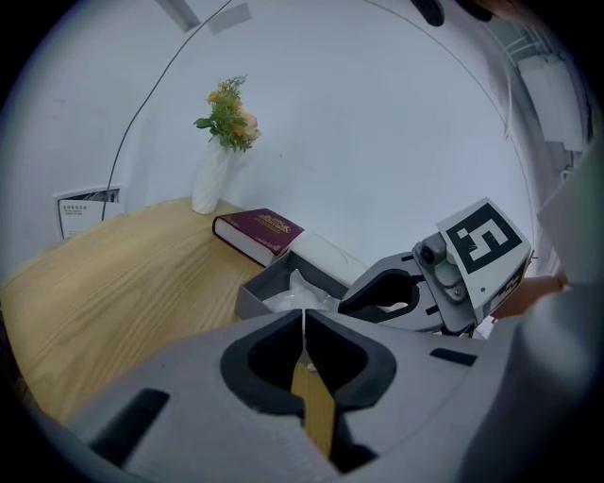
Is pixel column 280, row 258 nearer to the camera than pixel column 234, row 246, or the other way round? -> pixel column 280, row 258
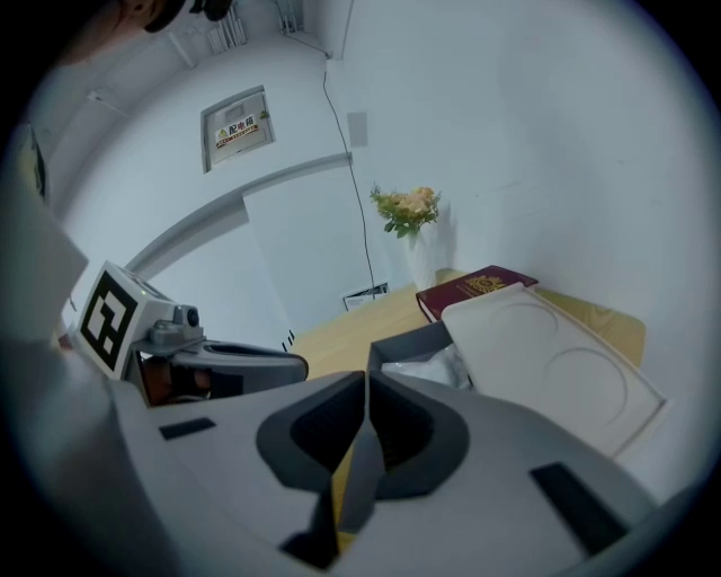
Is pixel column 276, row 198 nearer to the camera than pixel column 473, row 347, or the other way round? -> pixel column 473, row 347
